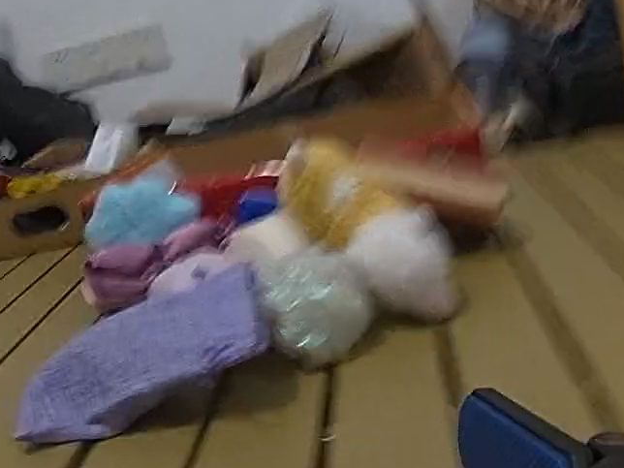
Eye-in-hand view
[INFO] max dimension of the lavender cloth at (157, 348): 13.8 centimetres
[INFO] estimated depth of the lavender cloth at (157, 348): 35.1 centimetres
